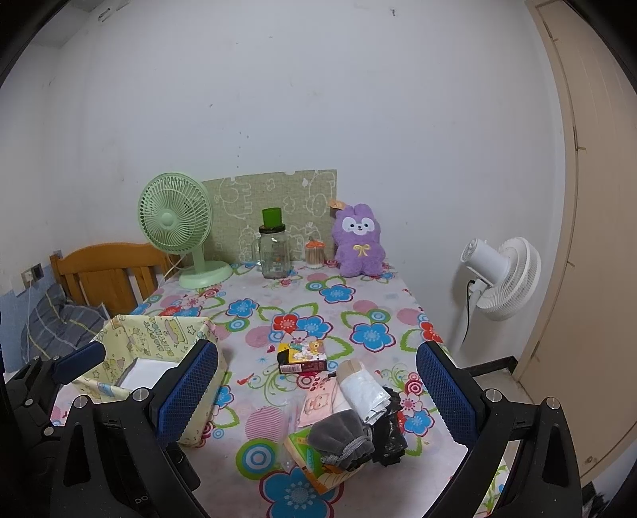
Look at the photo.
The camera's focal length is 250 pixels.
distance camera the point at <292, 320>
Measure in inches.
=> 18.7
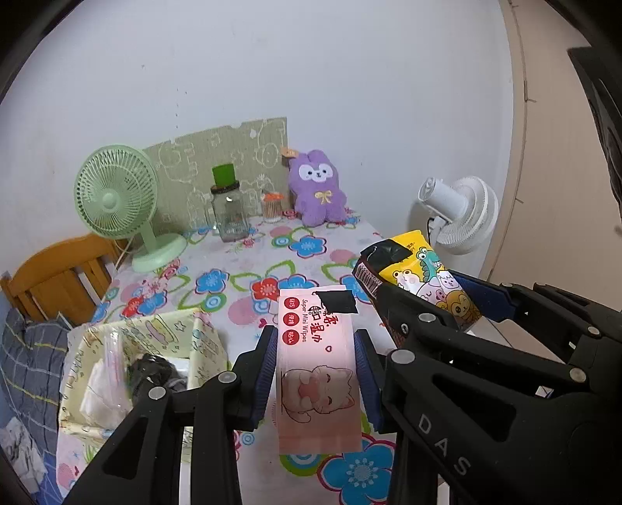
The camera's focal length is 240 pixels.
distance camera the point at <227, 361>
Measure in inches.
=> 11.7
